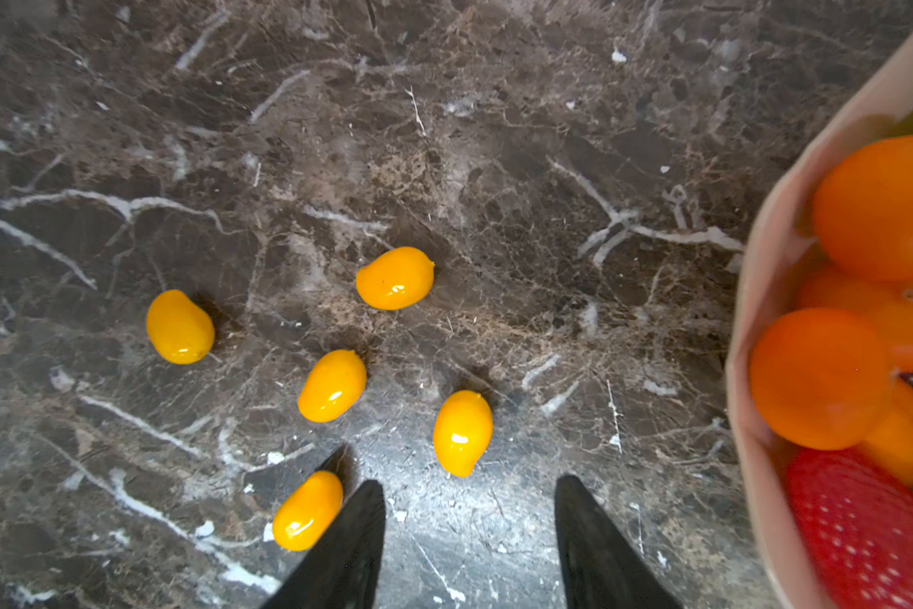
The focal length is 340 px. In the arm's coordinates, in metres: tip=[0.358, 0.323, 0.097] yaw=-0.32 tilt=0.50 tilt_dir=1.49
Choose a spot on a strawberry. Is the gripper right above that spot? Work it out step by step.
Strawberry: at (869, 526)
Going straight down, the gripper lands at: (484, 419)
Error right in the picture ≈ 0.122 m
Error up in the picture ≈ -0.015 m
Picture right, in the arm's axes = (cos(yaw), sin(yaw)) = (cos(-0.32), sin(-0.32)) = (0.949, -0.315)
Picture up, in the arm's axes = (-sin(yaw), cos(yaw)) = (0.315, 0.949)
Move = error right · picture right + error up · picture up = 0.122 · (0.949, -0.315) + (-0.015) · (0.315, 0.949) = (0.111, -0.053) m
New position = tip + move = (0.358, 0.323) + (0.111, -0.053) = (0.469, 0.270) m
Distance to move = √(0.111² + (-0.053)²) = 0.123 m
Lined up (within 0.02 m)? 0.123 ≥ 0.02, so no
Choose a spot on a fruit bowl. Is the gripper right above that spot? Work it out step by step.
Fruit bowl: at (761, 274)
Going straight down, the gripper lands at: (484, 419)
Error right in the picture ≈ 0.091 m
Error up in the picture ≈ 0.058 m
Picture right, in the arm's axes = (cos(yaw), sin(yaw)) = (cos(-0.32), sin(-0.32)) = (0.949, -0.315)
Picture up, in the arm's axes = (-sin(yaw), cos(yaw)) = (0.315, 0.949)
Move = error right · picture right + error up · picture up = 0.091 · (0.949, -0.315) + 0.058 · (0.315, 0.949) = (0.105, 0.026) m
New position = tip + move = (0.358, 0.323) + (0.105, 0.026) = (0.463, 0.349) m
Distance to move = √(0.105² + 0.026²) = 0.108 m
Lined up (within 0.02 m)? 0.108 ≥ 0.02, so no
